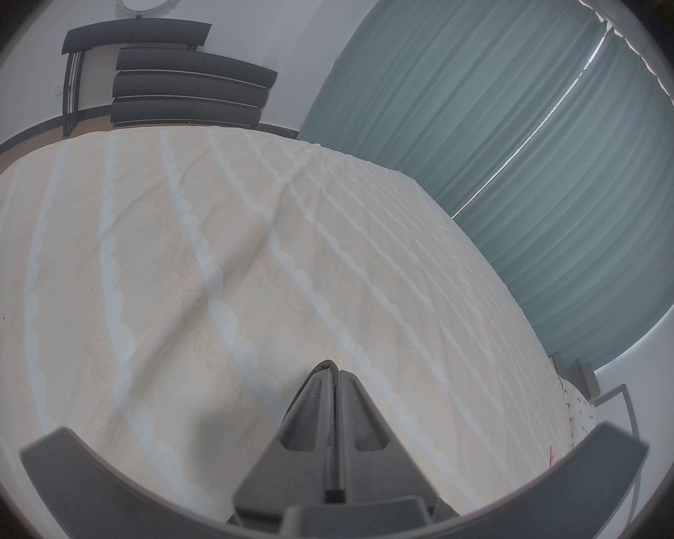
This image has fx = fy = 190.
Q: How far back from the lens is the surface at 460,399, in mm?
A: 186 mm
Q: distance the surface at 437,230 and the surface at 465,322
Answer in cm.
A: 35.2 cm
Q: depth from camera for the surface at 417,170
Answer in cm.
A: 126.6 cm
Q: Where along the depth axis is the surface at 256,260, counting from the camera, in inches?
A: 6.5 in
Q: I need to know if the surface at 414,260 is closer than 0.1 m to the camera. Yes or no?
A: no
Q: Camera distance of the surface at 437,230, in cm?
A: 56.7 cm
